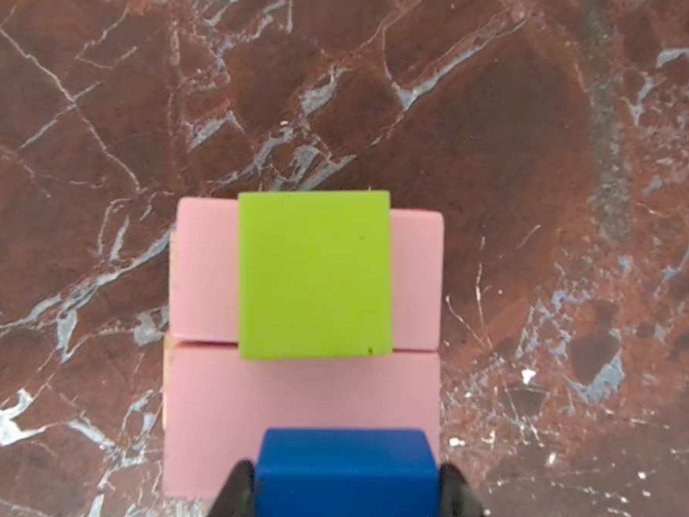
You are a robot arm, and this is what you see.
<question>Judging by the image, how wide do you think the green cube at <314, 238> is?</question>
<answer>3.0 cm</answer>
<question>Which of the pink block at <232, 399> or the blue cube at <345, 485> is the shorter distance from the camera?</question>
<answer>the blue cube</answer>
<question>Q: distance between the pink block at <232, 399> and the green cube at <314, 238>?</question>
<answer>4.0 cm</answer>
